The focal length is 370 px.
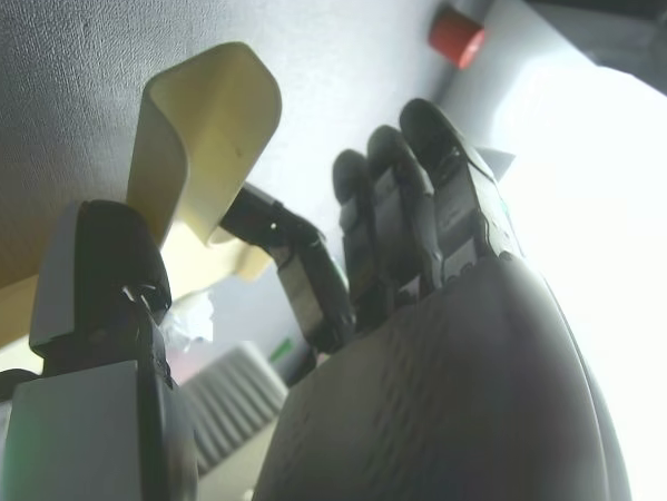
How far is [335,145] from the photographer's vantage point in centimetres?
26.8

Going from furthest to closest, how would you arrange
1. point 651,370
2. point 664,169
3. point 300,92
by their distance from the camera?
point 651,370, point 664,169, point 300,92

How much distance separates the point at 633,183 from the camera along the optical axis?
30.5 centimetres

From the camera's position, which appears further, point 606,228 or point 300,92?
point 606,228

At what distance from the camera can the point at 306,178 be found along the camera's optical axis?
27.1cm

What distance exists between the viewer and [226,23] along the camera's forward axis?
0.469 feet

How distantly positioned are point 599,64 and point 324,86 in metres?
0.22

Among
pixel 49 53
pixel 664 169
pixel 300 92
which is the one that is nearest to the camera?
pixel 49 53

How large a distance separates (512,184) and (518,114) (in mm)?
73

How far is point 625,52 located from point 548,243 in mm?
187

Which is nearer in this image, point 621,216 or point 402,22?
point 402,22

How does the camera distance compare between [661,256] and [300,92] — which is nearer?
[300,92]

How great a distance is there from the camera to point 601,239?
0.35 metres

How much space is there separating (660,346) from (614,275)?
0.12 m

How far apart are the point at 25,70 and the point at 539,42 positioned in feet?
1.05

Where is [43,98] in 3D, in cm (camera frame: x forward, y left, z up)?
(11.3, 8.3, 4.4)

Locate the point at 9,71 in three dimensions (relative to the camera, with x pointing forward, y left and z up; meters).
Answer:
(0.103, 0.084, 0.047)

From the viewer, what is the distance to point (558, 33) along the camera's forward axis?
26.8 cm

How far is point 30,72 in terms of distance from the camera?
10.6 cm

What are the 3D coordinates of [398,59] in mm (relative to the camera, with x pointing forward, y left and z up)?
(253, -44, 130)

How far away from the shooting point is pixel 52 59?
10.8 cm

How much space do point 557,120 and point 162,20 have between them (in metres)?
0.31

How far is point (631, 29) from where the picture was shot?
28.3 centimetres
